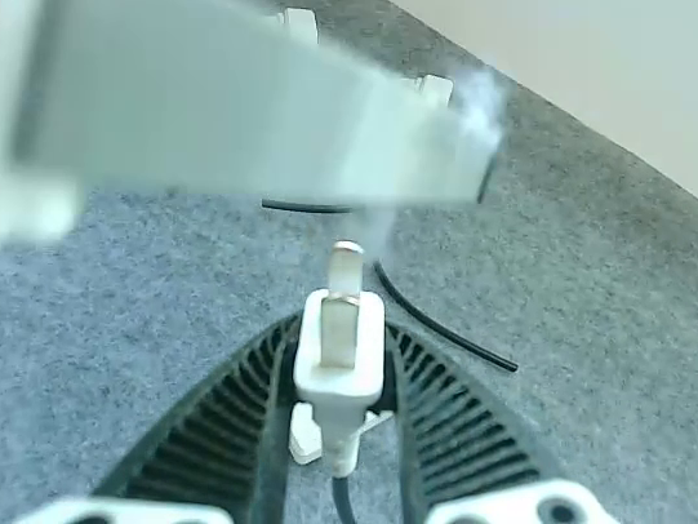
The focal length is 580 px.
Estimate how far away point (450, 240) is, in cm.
33.7
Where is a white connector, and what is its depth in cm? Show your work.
Position in the image: (339, 372)
Edge pixels: (297, 357), (384, 361)
Span in the image = √((384 - 297)² + (361 - 357)²) = 87 px
True span ≈ 1.6 cm
Depth = focal length × true span / span in the image = 580 × 1.6 / 87 = 10.7 cm
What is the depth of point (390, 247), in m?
0.322
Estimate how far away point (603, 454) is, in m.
0.280
